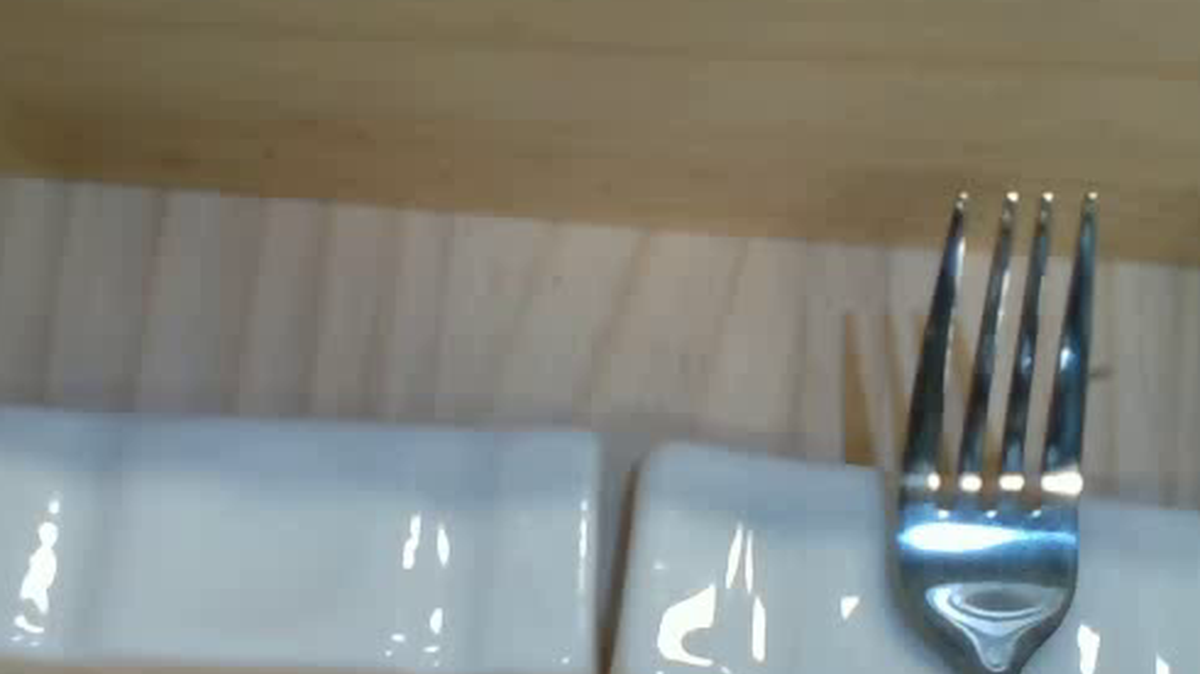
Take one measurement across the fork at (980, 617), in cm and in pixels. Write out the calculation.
Actual span ≈ 2.2 cm
Edges: (905, 613), (1058, 622)
Span in the image = sqrt((1058 - 905)^2 + (622 - 613)^2) = 153 px
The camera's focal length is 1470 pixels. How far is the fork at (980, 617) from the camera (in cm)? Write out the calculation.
Distance from the camera = focal length * actual span / span in the image = 1470 * 2.2 / 153 = 21.1 cm
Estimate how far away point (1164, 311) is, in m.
0.26
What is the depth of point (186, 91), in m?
0.23
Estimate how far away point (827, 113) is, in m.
0.22
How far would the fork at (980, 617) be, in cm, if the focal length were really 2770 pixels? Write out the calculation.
Distance from the camera = focal length * actual span / span in the image = 2770 * 2.2 / 153 = 39.8 cm
